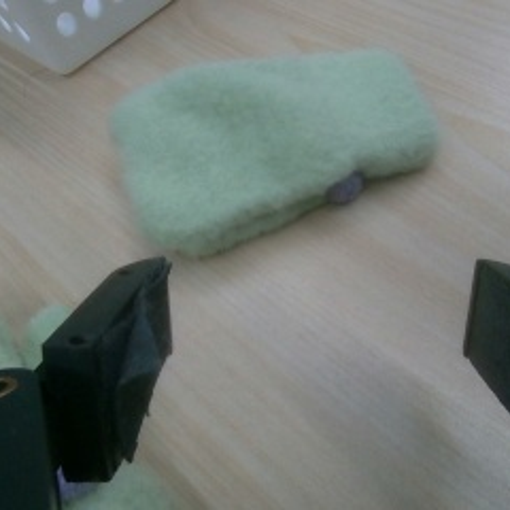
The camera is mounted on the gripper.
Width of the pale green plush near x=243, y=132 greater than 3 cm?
yes
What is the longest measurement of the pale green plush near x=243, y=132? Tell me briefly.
Around 11.4 cm long.
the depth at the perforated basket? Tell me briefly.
20.1 cm or so.
